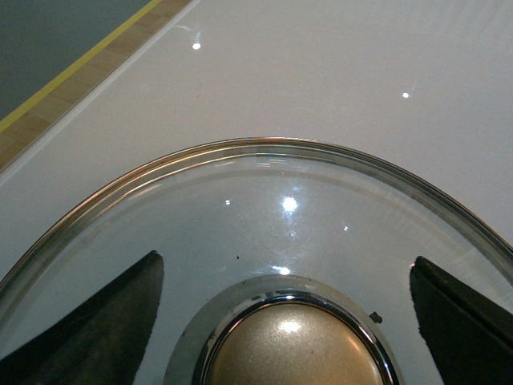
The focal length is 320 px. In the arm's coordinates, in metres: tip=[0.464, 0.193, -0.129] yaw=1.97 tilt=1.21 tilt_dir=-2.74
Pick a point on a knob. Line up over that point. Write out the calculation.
Knob: at (297, 353)
Spot straight below the gripper: (273, 319)
Offset right in the picture ≈ 0.002 m
Offset up in the picture ≈ -0.027 m
Picture right, in the arm's axes = (cos(yaw), sin(yaw)) = (cos(1.97), sin(1.97)) = (-0.389, 0.921)
Picture up, in the arm's axes = (-sin(yaw), cos(yaw)) = (-0.921, -0.389)
Move = offset right * picture right + offset up * picture up = 0.002 * (-0.389, 0.921) + (-0.027) * (-0.921, -0.389) = (0.024, 0.012) m
New position = tip + move = (0.464, 0.193) + (0.024, 0.012) = (0.488, 0.205) m
Distance to move = sqrt(0.024^2 + 0.012^2) = 0.027 m
Already lined up (within 0.02 m)? 0.027 >= 0.02, so no
